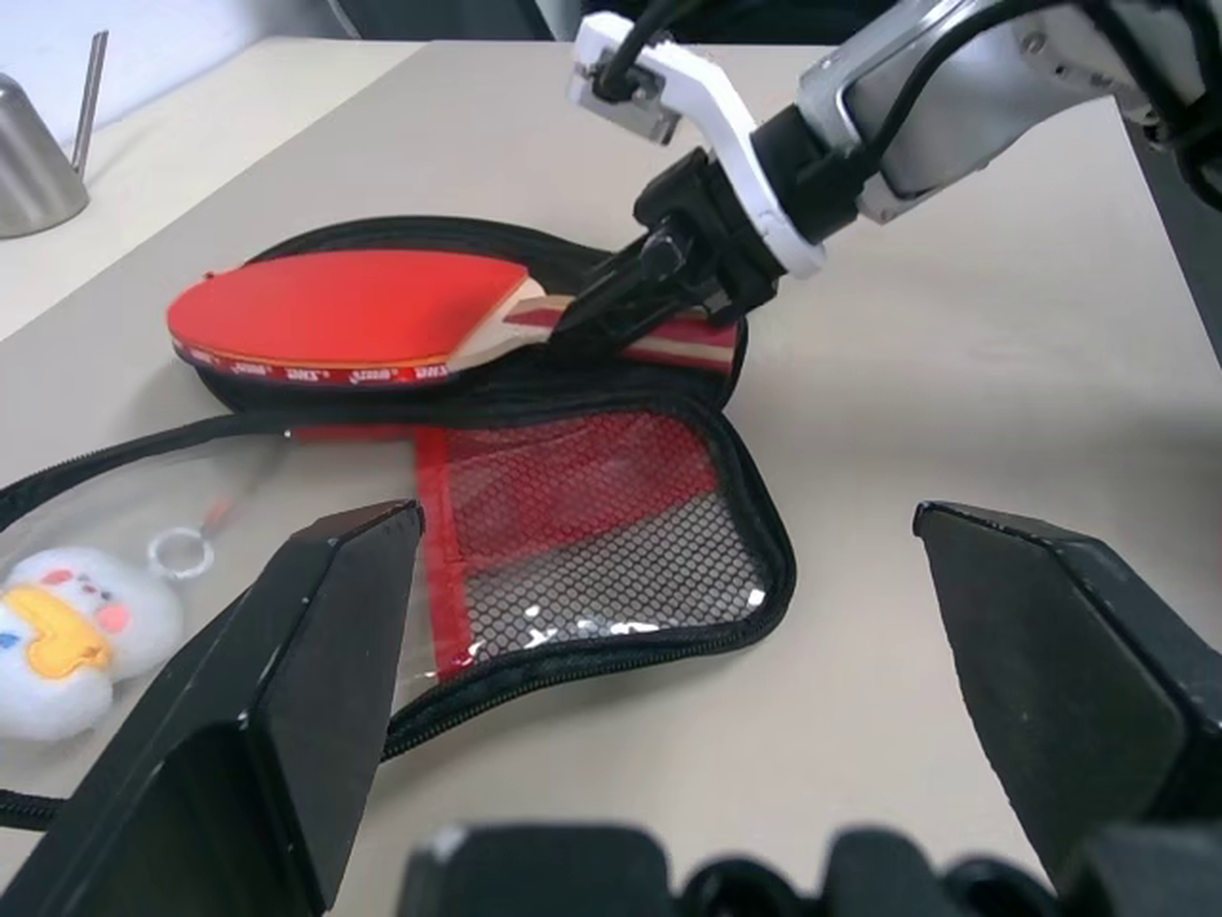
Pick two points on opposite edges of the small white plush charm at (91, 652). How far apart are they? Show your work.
Physical size ≈ 5.5 cm
Edge pixels: (91, 549), (91, 725)
Size in pixels = 725 − 549 = 176 px
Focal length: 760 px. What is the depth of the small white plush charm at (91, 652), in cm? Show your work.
Distance from the camera = focal length × physical size / size in pixels = 760 × 5.5 / 176 = 23.8 cm
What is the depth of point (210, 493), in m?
0.294
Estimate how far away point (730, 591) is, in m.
0.244
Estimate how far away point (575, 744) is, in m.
0.218
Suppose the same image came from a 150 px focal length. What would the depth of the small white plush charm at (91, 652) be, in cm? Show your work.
Distance from the camera = focal length × physical size / size in pixels = 150 × 5.5 / 176 = 4.7 cm
